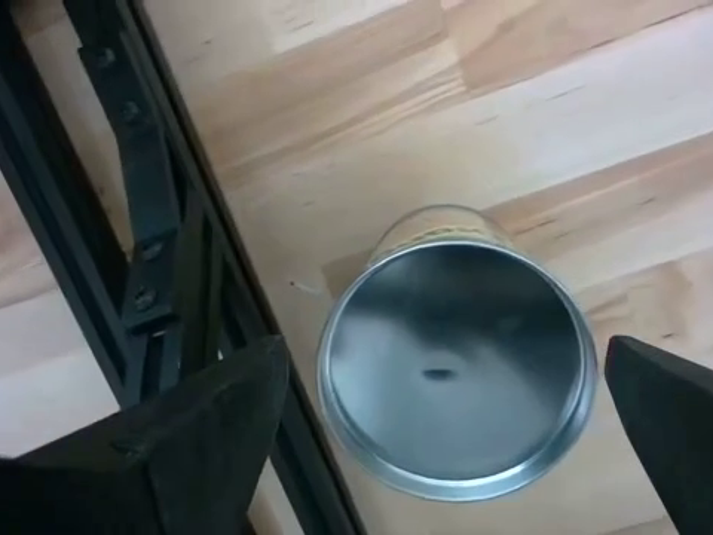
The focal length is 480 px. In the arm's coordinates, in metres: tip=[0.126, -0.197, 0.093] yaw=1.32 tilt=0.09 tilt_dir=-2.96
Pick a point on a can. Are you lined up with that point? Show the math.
Can: at (453, 373)
Spot straight below the gripper: (448, 344)
Gap right in the image ~ 0.002 m
Gap up in the image ~ -0.009 m
Image right, in the arm's axes = (cos(yaw), sin(yaw)) = (cos(1.32), sin(1.32)) = (0.248, 0.969)
Image up, in the arm's axes = (-sin(yaw), cos(yaw)) = (-0.969, 0.248)
Move = gap right * image right + gap up * image up = 0.002 * (0.248, 0.969) + (-0.009) * (-0.969, 0.248) = (0.009, 0.000) m
New position = tip + move = (0.126, -0.197) + (0.009, 0.000) = (0.135, -0.197) m
Length of the move = sqrt(0.009**2 + 0.000**2) = 0.009 m
Lined up (within 0.02 m)? 0.009 < 0.02, so yes
